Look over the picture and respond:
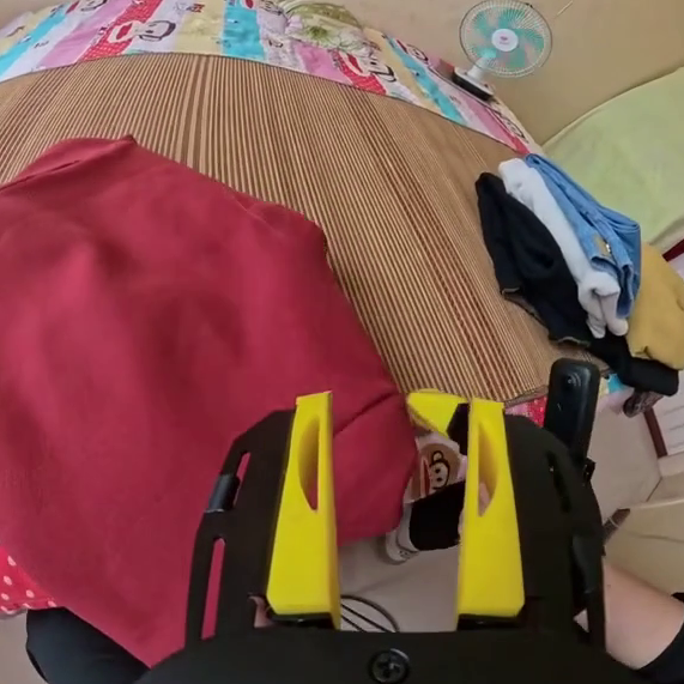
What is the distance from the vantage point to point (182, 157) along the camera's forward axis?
1.318ft

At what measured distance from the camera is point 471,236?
1.843 feet

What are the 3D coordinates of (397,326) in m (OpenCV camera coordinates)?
(0.063, -0.019, 0.392)

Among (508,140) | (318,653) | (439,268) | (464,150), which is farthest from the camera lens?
(508,140)

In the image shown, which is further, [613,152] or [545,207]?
[613,152]

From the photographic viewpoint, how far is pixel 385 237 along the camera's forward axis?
466mm

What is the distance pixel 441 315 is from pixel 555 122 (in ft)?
7.054

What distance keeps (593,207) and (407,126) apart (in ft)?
1.511

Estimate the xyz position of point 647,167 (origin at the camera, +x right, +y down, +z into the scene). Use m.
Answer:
(1.619, -1.103, 1.283)

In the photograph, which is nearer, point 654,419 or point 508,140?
point 508,140

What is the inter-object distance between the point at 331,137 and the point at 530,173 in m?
0.364

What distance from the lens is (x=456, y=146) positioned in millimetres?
751

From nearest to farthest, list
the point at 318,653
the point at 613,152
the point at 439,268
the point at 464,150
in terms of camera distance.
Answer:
the point at 318,653 → the point at 439,268 → the point at 464,150 → the point at 613,152

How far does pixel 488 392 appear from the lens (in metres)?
0.392

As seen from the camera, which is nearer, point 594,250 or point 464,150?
point 594,250

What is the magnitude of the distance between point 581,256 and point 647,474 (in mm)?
2292

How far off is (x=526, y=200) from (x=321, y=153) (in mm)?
363

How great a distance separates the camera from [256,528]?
0.073 metres

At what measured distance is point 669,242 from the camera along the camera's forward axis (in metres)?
1.365

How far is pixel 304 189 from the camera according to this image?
17.88 inches

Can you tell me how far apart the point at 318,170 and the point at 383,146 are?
202mm

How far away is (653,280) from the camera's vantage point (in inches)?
20.33

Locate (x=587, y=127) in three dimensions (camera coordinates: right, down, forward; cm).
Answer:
(142.1, -144.1, 155.2)
